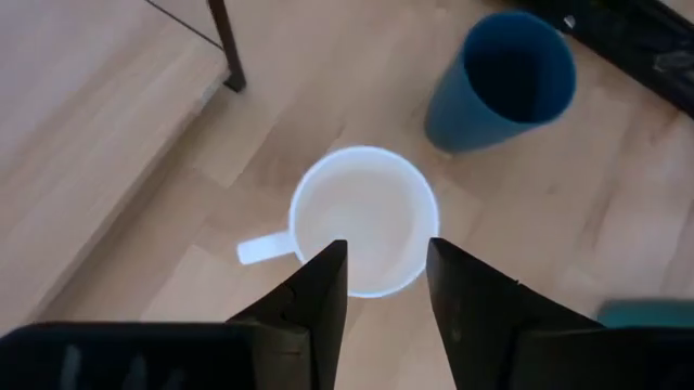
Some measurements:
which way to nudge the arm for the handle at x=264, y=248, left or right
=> Left.
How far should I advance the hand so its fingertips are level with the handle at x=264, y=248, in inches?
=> 3.2 in.
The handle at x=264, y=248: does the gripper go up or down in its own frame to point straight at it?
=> Down.
